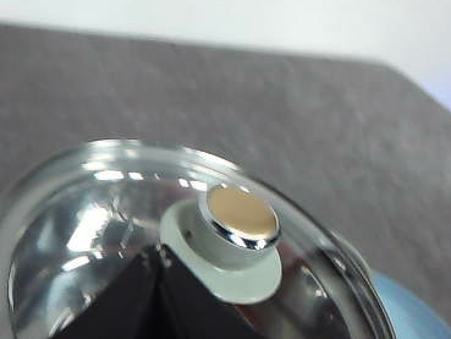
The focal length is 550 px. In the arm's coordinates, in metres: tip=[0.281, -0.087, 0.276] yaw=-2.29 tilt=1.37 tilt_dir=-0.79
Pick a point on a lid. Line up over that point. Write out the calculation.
Lid: at (122, 249)
Going straight down, the gripper lands: below the picture
Error right in the picture ~ 0.027 m
Error up in the picture ~ 0.174 m
Picture right, in the arm's axes = (cos(yaw), sin(yaw)) = (cos(-2.29), sin(-2.29)) = (-0.659, -0.752)
Picture up, in the arm's axes = (-sin(yaw), cos(yaw)) = (0.752, -0.659)
Move = error right * picture right + error up * picture up = 0.027 * (-0.659, -0.752) + 0.174 * (0.752, -0.659) = (0.113, -0.135) m
New position = tip + move = (0.281, -0.087) + (0.113, -0.135) = (0.394, -0.222) m
Length of the move = sqrt(0.113**2 + (-0.135)**2) = 0.176 m
Lined up to begin with (within 0.02 m)? 0.176 >= 0.02, so no
